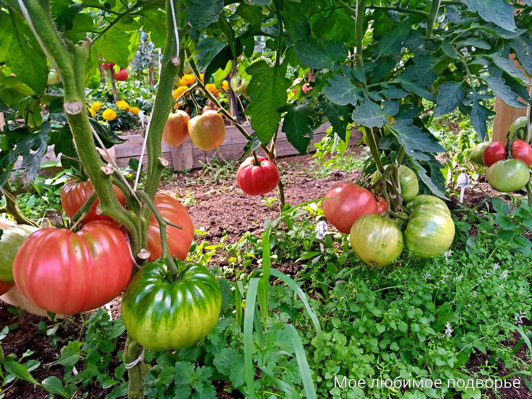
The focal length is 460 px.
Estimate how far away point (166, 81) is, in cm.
46.6
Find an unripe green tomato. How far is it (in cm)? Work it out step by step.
Location: (376, 240)
Endpoints: (354, 223), (398, 256)
Size in pixels = √((398 - 354)² + (256 - 223)²) = 55 px
Real size ≈ 7.7 cm
Distance = focal length · real size / size in pixels = 460 · 7.7 / 55 = 64.4 cm
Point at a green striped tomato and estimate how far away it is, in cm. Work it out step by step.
Location: (170, 306)
Endpoints: (122, 314), (221, 298)
Size in pixels = √((221 - 122)² + (314 - 298)²) = 100 px
Real size ≈ 9.2 cm
Distance = focal length · real size / size in pixels = 460 · 9.2 / 100 = 42.3 cm
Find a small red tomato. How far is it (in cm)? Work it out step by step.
Location: (257, 176)
Endpoints: (236, 178), (279, 174)
Size in pixels = √((279 - 236)² + (178 - 174)²) = 43 px
Real size ≈ 8.5 cm
Distance = focal length · real size / size in pixels = 460 · 8.5 / 43 = 90.9 cm
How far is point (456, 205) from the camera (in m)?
0.968
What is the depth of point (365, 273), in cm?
72.8
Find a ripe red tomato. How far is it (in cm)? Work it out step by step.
Location: (73, 267)
Endpoints: (15, 277), (131, 256)
Size in pixels = √((131 - 15)² + (277 - 256)²) = 118 px
Real size ≈ 10.5 cm
Distance = focal length · real size / size in pixels = 460 · 10.5 / 118 = 40.9 cm
